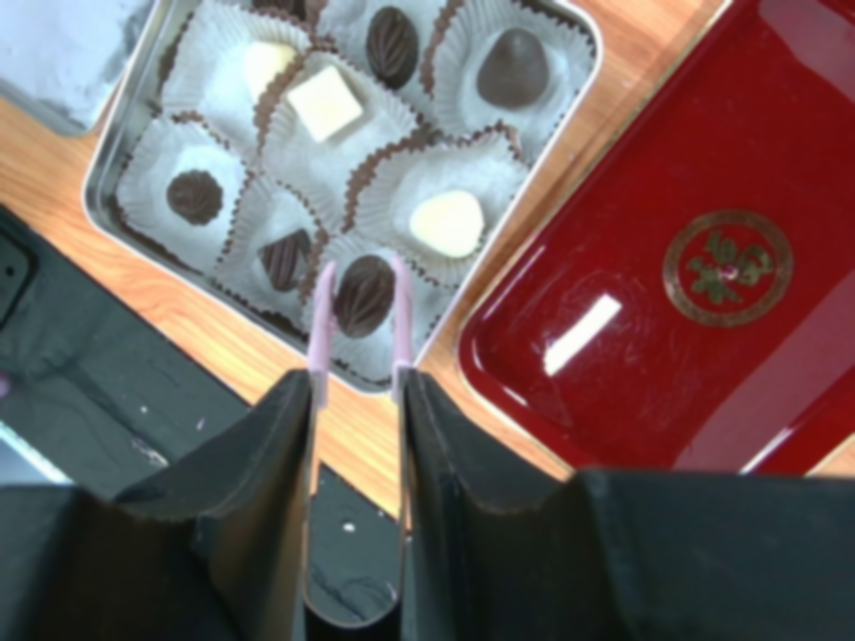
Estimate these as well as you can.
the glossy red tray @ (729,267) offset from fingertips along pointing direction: 10.9 centimetres.
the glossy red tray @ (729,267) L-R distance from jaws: Right 17.8 centimetres.
